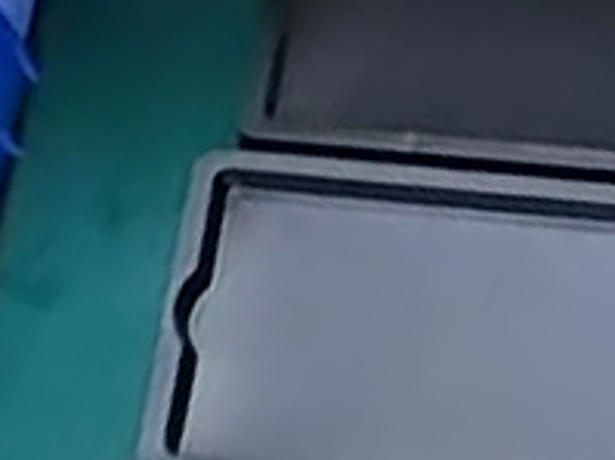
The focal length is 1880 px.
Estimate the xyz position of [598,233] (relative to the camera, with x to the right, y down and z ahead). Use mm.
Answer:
(78, 1, 500)

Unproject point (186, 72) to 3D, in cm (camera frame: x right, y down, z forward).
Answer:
(-3.4, -4.4, 53.8)

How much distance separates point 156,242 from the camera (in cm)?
52.5

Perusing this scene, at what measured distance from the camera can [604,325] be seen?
497 millimetres

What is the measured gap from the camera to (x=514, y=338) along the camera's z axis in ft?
1.652

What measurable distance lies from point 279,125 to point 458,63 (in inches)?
2.24

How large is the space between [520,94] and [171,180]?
0.329 feet

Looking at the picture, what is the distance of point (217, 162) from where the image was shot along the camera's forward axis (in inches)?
20.16

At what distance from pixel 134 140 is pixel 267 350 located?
2.84 inches

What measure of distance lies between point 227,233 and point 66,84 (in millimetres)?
66

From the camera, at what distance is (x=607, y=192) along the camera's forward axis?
0.498 m

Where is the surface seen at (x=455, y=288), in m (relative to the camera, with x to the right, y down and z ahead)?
(0.040, 0.016, 0.509)

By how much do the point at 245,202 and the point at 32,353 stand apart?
7.1 centimetres

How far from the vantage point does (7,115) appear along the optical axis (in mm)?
529

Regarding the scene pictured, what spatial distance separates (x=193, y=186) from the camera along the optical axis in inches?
20.15

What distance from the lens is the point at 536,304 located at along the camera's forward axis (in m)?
0.504

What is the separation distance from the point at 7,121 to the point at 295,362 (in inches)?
4.06

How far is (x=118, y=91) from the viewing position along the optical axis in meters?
0.539
